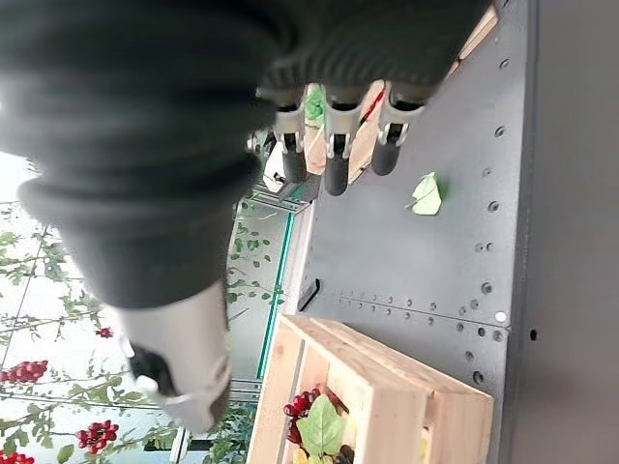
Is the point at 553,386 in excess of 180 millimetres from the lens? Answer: yes
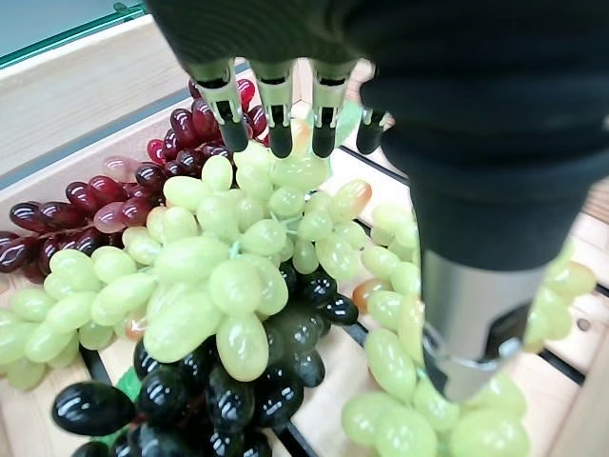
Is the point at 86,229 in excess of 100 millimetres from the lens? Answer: yes
